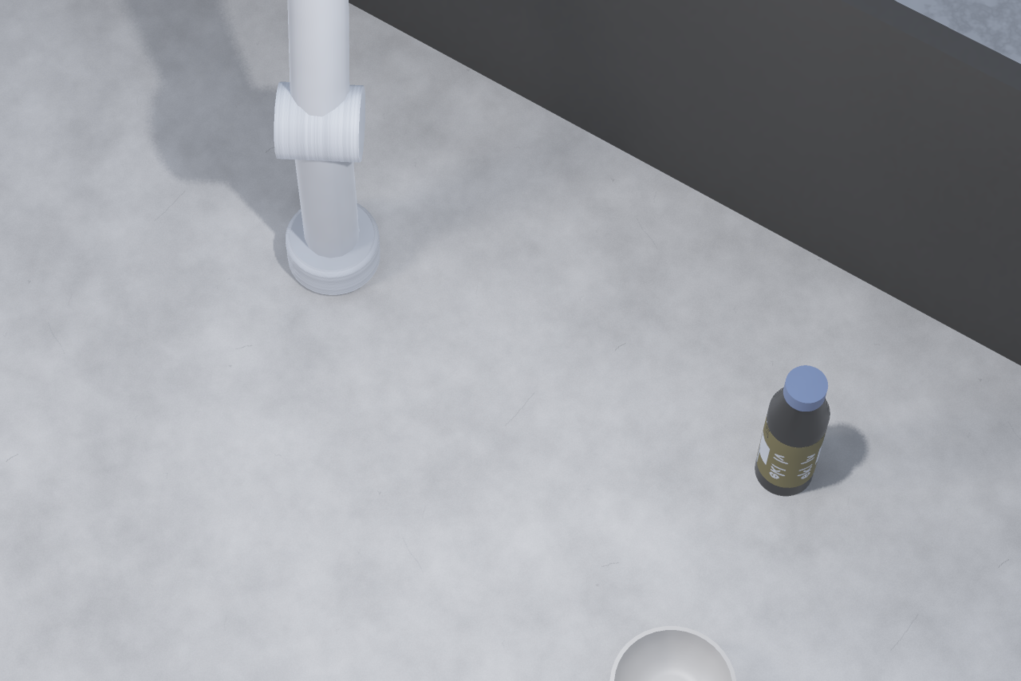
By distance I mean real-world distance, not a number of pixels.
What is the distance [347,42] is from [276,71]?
306 mm

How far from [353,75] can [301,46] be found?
1.011 ft

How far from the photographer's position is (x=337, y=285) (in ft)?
5.919

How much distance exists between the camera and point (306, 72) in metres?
1.626

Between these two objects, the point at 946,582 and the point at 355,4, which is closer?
the point at 946,582

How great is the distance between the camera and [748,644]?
168.6 cm

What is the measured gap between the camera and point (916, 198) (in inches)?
67.24

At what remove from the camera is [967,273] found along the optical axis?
174.5cm

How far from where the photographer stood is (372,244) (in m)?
1.804

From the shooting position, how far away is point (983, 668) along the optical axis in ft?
5.509

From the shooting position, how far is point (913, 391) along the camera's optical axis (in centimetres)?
178.8

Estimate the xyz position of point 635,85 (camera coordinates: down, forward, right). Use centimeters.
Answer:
(-19.7, 180.6, 9.7)

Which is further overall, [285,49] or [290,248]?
[285,49]

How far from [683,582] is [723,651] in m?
0.075

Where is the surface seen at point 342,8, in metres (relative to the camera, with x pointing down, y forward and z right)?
(-0.229, 1.605, -0.116)

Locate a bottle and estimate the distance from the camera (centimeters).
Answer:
[794,432], 165.6 centimeters

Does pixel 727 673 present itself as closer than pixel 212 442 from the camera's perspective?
Yes

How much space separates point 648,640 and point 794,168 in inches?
14.93
